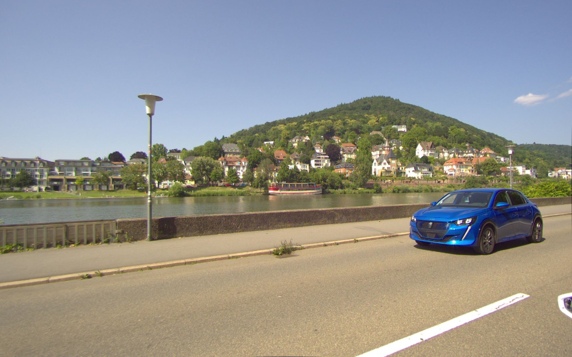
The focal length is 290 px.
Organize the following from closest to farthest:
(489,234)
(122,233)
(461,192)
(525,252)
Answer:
(525,252) → (489,234) → (122,233) → (461,192)

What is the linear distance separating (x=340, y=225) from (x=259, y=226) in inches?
110

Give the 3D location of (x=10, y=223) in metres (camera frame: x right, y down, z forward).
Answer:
(-6.68, 0.98, 7.06)

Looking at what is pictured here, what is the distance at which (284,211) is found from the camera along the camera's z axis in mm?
10654

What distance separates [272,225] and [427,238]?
4932mm

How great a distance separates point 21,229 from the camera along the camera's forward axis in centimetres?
708

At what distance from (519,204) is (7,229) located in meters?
12.5

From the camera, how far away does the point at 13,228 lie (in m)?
6.89

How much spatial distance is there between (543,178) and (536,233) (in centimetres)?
2397

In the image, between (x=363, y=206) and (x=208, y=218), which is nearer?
(x=208, y=218)

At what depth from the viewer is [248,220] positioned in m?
9.89

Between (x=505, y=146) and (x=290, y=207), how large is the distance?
16.4 m

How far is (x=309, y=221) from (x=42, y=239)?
7.87m

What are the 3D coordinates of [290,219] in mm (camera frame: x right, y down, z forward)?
(81, 1352, 10761)

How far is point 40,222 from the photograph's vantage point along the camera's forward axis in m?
7.25

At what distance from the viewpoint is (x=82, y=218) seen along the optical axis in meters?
7.81

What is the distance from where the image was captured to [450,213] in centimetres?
744

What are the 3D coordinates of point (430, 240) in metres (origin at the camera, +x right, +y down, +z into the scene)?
(3.66, 1.48, 7.56)

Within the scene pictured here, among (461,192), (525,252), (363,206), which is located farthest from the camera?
(363,206)

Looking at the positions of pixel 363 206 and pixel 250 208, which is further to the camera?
pixel 363 206

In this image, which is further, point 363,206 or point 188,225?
point 363,206

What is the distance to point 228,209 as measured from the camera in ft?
32.0

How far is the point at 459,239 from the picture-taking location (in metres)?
7.56
